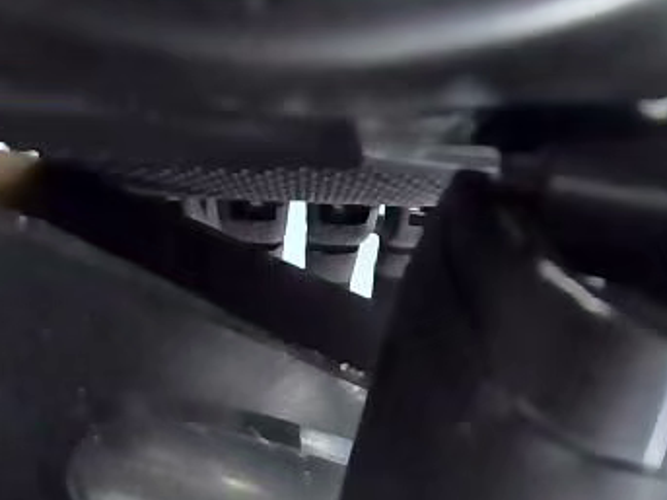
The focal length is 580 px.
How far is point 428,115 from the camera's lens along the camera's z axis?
0.182 ft

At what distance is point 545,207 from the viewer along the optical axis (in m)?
0.056

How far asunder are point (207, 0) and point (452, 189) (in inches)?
1.21

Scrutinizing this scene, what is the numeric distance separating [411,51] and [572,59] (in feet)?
0.043

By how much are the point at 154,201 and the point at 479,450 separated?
0.271 ft

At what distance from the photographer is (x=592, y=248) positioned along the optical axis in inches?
2.15

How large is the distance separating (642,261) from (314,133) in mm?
32

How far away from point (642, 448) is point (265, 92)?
43 mm

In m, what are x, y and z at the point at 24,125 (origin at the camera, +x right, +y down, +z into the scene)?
(-0.031, -0.013, 0.059)

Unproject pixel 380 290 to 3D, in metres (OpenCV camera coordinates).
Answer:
(0.010, 0.009, 0.122)

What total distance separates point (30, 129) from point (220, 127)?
0.021m

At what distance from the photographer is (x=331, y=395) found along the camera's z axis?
0.348 ft

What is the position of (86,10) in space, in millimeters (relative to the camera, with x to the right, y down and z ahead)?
(-19, -19, 47)

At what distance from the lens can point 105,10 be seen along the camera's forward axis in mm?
47

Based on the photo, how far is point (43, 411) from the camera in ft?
0.444

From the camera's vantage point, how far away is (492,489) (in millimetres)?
51

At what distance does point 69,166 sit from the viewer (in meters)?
0.113

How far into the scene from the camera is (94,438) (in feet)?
0.433
